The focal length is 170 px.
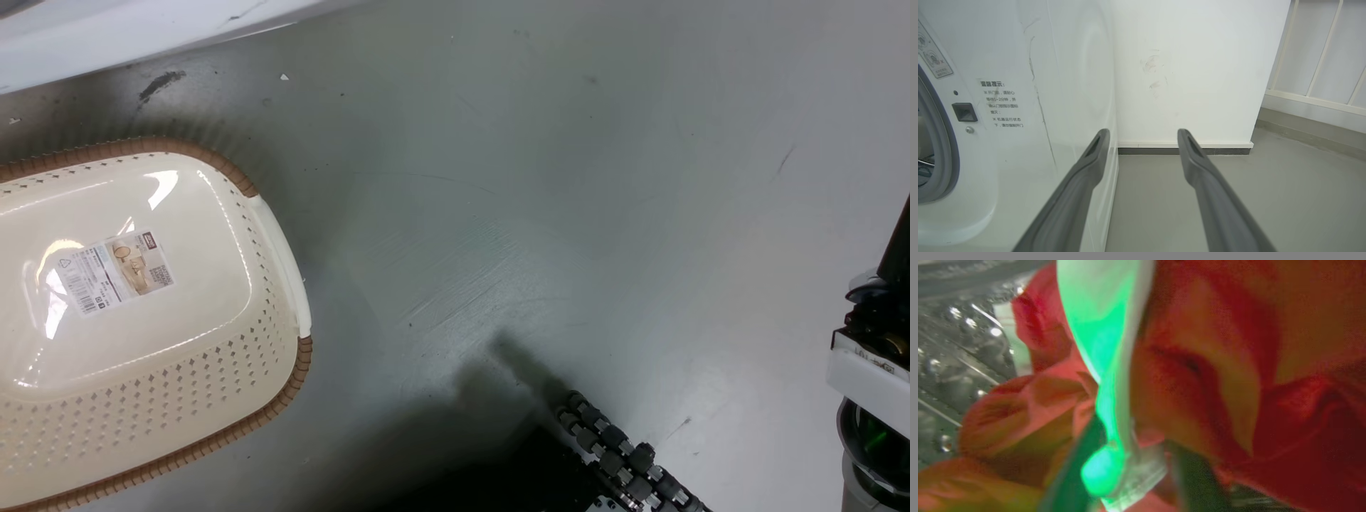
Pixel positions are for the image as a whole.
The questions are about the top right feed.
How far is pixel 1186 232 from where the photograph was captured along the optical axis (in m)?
0.555

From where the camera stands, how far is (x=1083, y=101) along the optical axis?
304 millimetres

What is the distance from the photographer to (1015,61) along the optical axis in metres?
0.146

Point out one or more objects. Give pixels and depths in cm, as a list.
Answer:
- large white front-loading washing machine (1023,157): 19.0 cm
- white wall (1191,70): 75.0 cm

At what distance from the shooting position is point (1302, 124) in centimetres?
115.7

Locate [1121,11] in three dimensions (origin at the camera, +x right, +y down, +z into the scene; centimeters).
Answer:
(-7.5, -43.8, 66.4)

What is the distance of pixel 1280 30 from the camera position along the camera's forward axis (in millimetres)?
678

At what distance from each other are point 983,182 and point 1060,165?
0.133 metres

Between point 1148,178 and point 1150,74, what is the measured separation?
46.2 cm

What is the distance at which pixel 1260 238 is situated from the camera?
0.053 m

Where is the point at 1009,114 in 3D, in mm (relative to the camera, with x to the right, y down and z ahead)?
(-129, -11, 167)

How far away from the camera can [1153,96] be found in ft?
2.635

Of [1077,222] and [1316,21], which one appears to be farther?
[1316,21]

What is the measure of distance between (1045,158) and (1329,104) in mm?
1700

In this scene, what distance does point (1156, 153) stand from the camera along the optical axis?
925 mm

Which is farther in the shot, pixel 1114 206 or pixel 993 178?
pixel 1114 206

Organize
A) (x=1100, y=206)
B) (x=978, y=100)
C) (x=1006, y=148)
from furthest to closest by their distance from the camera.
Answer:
(x=1100, y=206) > (x=1006, y=148) > (x=978, y=100)

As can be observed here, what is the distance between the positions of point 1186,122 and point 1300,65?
0.970 meters
